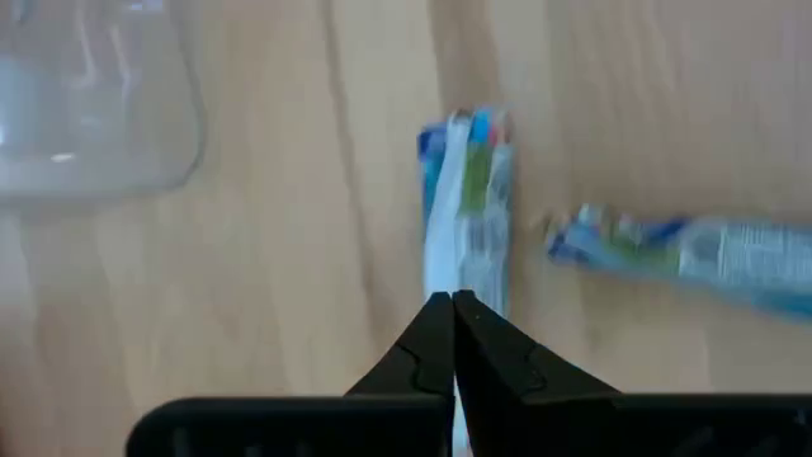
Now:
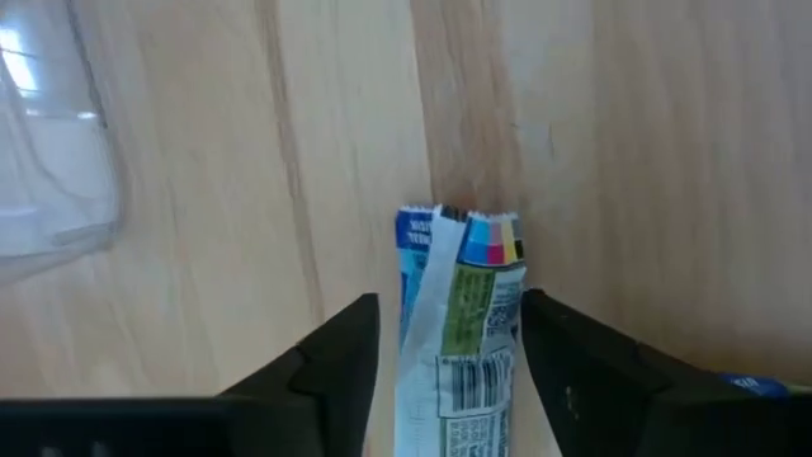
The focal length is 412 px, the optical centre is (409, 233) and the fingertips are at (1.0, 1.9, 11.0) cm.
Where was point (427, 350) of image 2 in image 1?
[448, 216]
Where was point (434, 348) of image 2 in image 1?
[454, 212]
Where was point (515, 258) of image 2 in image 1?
[504, 144]
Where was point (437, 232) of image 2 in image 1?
[450, 135]
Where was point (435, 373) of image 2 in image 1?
[455, 233]
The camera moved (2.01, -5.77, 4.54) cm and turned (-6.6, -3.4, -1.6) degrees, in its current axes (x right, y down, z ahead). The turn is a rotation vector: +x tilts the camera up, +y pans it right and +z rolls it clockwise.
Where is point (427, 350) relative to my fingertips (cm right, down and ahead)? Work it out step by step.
Match in image 1: (448, 216)
Lens distortion: small
Without the rotation = (448, 216) rotated by (6.6, 3.4, 1.6) degrees = (475, 169)
Disparity in y = 169 - 350 = -181 px
Pixels from centre = 169 - 233 = -64 px
Depth = (focal length * move down - pixels from centre * move ahead) / disparity = (412 * (-5.77) - (-64) * 4.54) / (-181) = (-2377.24 - (-290.56)) / (-181) = -2086.68 / (-181) = 11.5 cm
Right of the camera = (x - centre x) * depth / focal length = (427 - 409) * 11.5 / 412 = 0.5 cm
Down from the camera = (y - centre y) * depth / focal length = (350 - 233) * 11.5 / 412 = 3.3 cm
From the fingertips = (right, down, depth) - fingertips = (0.5, 3.3, 11.5) - (1.0, 1.9, 11.0) = (-0.5, 1.4, 0.5) cm
Is that point where the fingertips would close? maybe
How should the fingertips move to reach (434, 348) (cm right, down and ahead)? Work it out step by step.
Match in image 1: (454, 212)
Lens distortion: small
Without the rotation = (454, 212) rotated by (6.6, 3.4, 1.6) degrees = (481, 165)
Disparity in y = 165 - 348 = -183 px
Pixels from centre = 165 - 233 = -68 px
Depth = (focal length * move down - pixels from centre * move ahead) / disparity = (412 * (-5.77) - (-68) * 4.54) / (-183) = (-2377.24 - (-308.72)) / (-183) = -2068.52 / (-183) = 11.3 cm
Right of the camera = (x - centre x) * depth / focal length = (434 - 409) * 11.3 / 412 = 0.7 cm
Down from the camera = (y - centre y) * depth / focal length = (348 - 233) * 11.3 / 412 = 3.2 cm
From the fingertips = (right, down, depth) - fingertips = (0.7, 3.2, 11.3) - (1.0, 1.9, 11.0) = (-0.3, 1.3, 0.3) cm
Is that point where the fingertips would close? maybe
